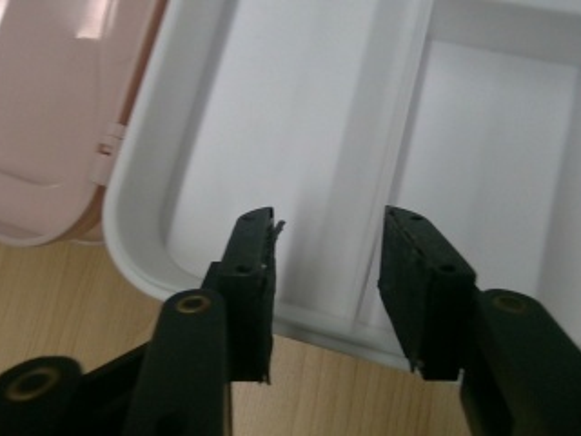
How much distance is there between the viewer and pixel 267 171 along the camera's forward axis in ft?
0.504

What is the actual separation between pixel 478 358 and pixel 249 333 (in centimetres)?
4.2

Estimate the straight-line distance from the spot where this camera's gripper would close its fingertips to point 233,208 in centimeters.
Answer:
4.9

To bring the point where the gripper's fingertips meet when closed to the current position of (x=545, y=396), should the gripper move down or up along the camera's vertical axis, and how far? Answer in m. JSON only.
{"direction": "down", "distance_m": 0.017}

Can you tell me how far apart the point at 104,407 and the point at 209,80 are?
0.127 m

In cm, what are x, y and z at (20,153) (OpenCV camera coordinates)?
(-11.4, -2.7, 16.5)

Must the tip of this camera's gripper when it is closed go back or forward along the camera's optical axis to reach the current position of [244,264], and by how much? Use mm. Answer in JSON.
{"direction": "back", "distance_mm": 39}

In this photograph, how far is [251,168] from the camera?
6.04 inches

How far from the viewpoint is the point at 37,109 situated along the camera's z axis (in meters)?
0.167

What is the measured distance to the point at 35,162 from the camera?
0.162 m

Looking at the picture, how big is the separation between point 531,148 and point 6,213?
0.218 meters

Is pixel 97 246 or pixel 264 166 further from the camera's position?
pixel 97 246

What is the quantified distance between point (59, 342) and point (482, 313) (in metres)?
0.258

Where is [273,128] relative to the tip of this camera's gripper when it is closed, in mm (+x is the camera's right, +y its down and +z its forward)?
(-16, -43, 41)

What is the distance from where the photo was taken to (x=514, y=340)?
0.206ft

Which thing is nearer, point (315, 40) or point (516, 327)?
point (516, 327)

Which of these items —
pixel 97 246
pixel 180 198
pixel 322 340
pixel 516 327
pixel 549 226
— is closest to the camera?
pixel 516 327

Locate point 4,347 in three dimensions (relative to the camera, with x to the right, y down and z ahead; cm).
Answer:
(-18.2, 8.2, 24.7)

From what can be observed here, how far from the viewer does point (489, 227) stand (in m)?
0.170

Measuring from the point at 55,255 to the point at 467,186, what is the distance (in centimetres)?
24.6

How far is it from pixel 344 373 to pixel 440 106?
0.154 meters

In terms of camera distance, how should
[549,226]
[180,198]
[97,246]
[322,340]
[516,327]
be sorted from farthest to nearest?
[97,246] → [549,226] → [180,198] → [322,340] → [516,327]

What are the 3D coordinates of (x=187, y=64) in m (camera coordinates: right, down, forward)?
(-0.037, -0.056, 0.143)

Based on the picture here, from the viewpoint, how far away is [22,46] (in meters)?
0.174

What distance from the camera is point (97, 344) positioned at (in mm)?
243

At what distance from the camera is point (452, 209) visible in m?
0.170

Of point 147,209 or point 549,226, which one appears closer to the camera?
point 147,209
